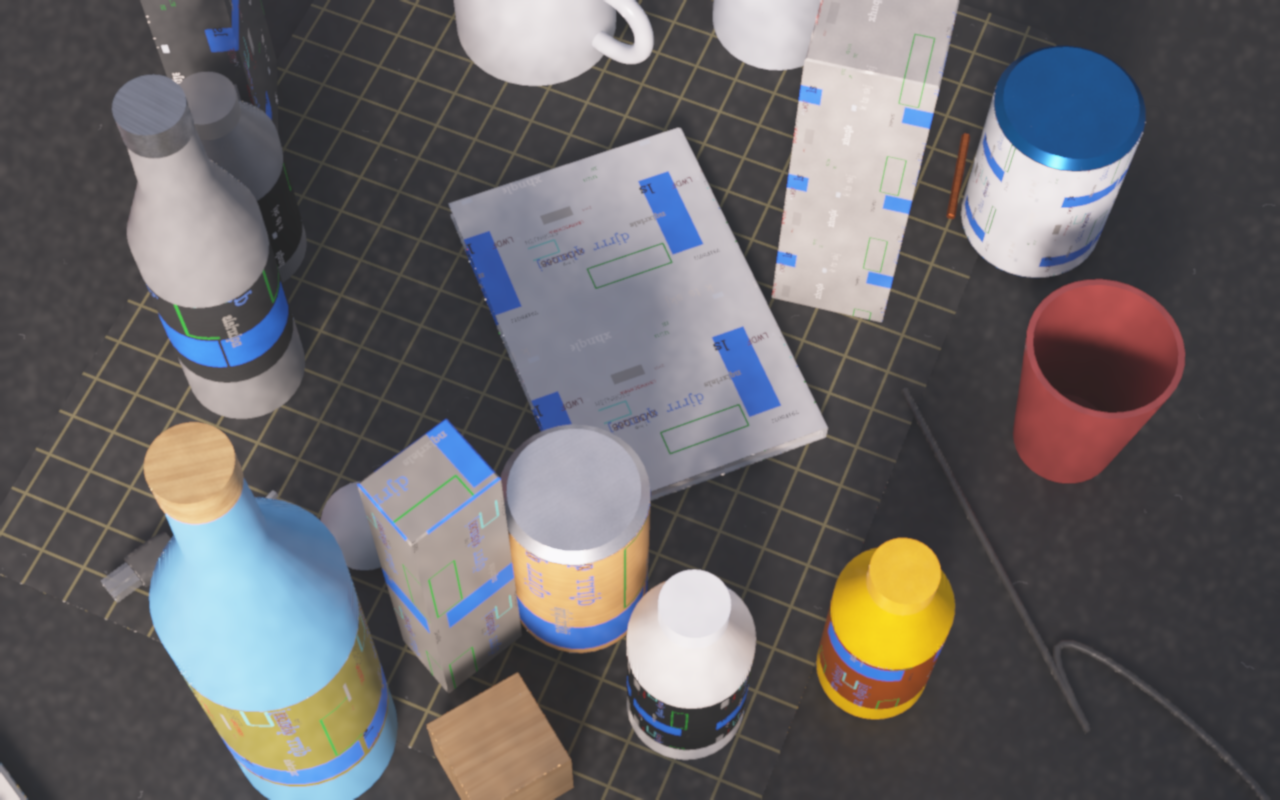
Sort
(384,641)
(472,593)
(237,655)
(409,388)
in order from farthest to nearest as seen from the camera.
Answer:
(409,388) → (384,641) → (472,593) → (237,655)

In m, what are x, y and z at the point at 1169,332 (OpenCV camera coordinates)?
(0.248, -0.032, 0.914)

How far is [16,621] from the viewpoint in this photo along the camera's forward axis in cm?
94.4

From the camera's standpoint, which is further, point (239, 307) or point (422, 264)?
point (422, 264)

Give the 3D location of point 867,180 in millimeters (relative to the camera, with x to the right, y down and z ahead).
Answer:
(106, -102, 908)

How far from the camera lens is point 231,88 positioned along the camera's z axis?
919 mm

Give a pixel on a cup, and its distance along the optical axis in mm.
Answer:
(1095, 370), 976 mm

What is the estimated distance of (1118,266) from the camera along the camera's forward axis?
103.8cm

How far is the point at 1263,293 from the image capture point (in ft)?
3.383

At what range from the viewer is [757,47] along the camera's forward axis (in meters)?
1.077

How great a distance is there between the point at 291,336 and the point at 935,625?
34.9 cm

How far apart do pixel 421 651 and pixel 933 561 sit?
24.7 cm

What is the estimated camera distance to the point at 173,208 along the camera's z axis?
840 millimetres

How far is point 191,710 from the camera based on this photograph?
0.925 meters

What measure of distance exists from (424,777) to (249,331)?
22.5 cm

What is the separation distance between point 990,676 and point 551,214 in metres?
0.330

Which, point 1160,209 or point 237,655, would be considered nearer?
point 237,655

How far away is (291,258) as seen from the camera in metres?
1.018
